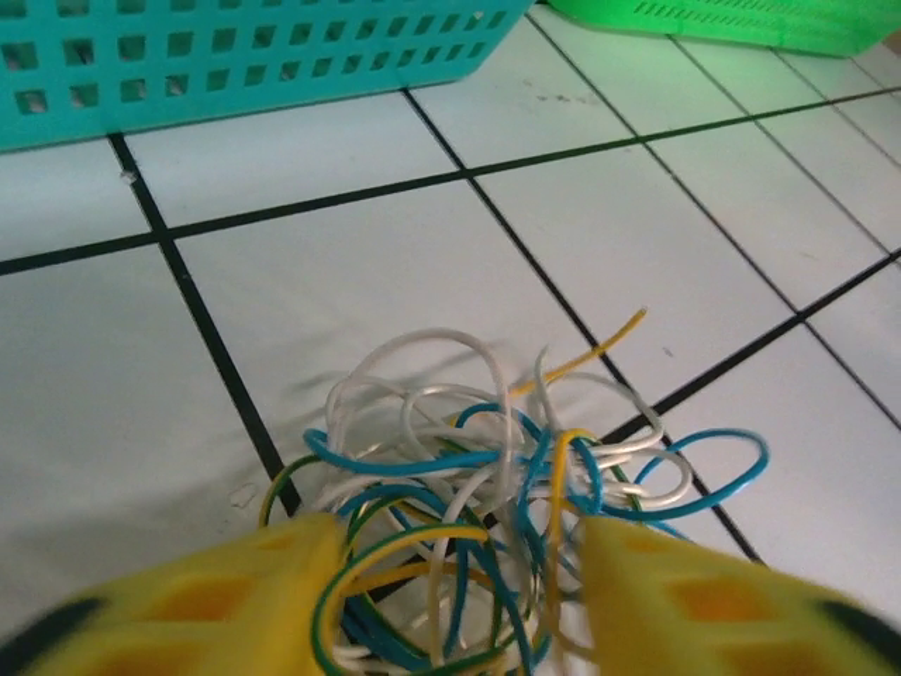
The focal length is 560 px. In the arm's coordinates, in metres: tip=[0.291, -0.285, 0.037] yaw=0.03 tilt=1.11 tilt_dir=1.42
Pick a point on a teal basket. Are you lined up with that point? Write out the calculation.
Teal basket: pixel (92, 66)
Where the gripper would land if it went straight down: (434, 559)
Error right in the image ≈ -0.087 m
Error up in the image ≈ 0.094 m
Image right, in the arm's axes = (cos(yaw), sin(yaw)) = (cos(0.03), sin(0.03)) = (1.000, 0.030)
Image up, in the arm's axes = (-sin(yaw), cos(yaw)) = (-0.030, 1.000)
Move = error right * image right + error up * image up = -0.087 * (1.000, 0.030) + 0.094 * (-0.030, 1.000) = (-0.090, 0.091) m
Target = tip + move = (0.291, -0.285) + (-0.090, 0.091) = (0.201, -0.194) m
Distance to move = sqrt((-0.090)^2 + 0.091^2) = 0.128 m
Lined up (within 0.02 m)? 0.128 >= 0.02, so no
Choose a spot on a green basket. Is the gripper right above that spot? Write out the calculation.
Green basket: pixel (821, 27)
Where the gripper would land if it went straight down: (434, 559)
Error right in the image ≈ 0.242 m
Error up in the image ≈ 0.337 m
Image right, in the arm's axes = (cos(yaw), sin(yaw)) = (cos(0.03), sin(0.03)) = (1.000, 0.030)
Image up, in the arm's axes = (-sin(yaw), cos(yaw)) = (-0.030, 1.000)
Move = error right * image right + error up * image up = 0.242 * (1.000, 0.030) + 0.337 * (-0.030, 1.000) = (0.232, 0.344) m
Target = tip + move = (0.291, -0.285) + (0.232, 0.344) = (0.523, 0.059) m
Distance to move = sqrt(0.232^2 + 0.344^2) = 0.415 m
Lined up (within 0.02 m)? 0.415 >= 0.02, so no
